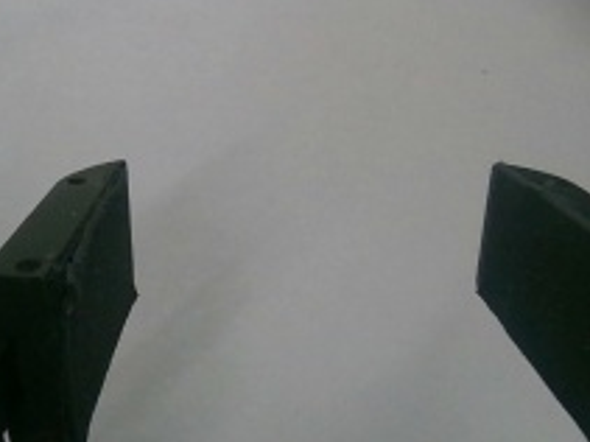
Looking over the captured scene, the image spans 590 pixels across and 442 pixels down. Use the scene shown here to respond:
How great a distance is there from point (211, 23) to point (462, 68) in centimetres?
10.5

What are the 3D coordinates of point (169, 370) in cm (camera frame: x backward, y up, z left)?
(-15.2, -3.8, 3.2)

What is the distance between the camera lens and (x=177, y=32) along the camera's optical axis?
20.1 centimetres

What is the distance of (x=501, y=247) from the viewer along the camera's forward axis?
0.360ft

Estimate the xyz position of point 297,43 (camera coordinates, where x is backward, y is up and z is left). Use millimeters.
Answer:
(-220, 65, -1)

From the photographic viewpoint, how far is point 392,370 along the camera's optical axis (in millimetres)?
177

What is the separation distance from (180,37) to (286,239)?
78mm

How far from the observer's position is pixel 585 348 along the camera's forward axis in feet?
0.283

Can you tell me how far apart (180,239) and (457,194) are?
0.333 ft

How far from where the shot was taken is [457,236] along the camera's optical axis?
0.683ft

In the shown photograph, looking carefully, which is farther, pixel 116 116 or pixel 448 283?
pixel 448 283

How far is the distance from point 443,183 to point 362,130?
0.111ft

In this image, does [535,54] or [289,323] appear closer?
[289,323]

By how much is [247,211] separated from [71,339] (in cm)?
11.0

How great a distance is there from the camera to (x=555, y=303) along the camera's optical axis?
93 mm

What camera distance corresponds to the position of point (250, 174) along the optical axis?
0.187 metres

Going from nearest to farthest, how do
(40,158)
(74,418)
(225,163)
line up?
(74,418) → (40,158) → (225,163)

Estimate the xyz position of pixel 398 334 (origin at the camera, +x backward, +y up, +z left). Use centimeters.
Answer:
(-18.3, -3.3, -3.0)

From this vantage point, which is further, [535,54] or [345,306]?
[535,54]

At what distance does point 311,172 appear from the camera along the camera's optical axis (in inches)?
7.74

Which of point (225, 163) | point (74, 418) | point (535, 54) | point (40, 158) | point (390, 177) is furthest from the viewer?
point (535, 54)

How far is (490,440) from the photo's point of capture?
0.179 meters

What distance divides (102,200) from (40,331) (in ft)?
0.081
